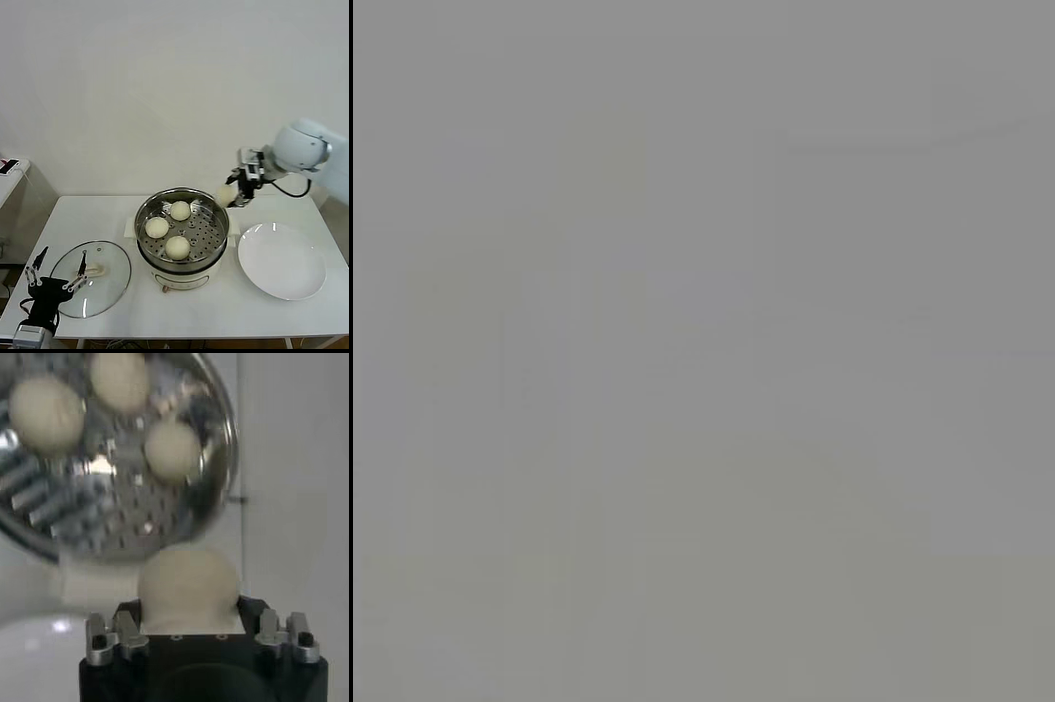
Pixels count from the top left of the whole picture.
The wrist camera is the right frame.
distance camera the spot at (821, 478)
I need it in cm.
Roughly 68.4 cm.
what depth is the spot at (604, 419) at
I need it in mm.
Somewhere near 681 mm.
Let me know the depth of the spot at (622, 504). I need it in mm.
Looks like 684 mm.
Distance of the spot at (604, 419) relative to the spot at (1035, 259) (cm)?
Straight line: 20.9 cm.
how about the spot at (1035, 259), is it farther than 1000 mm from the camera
No.
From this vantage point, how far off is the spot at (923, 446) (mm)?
Its depth is about 683 mm.
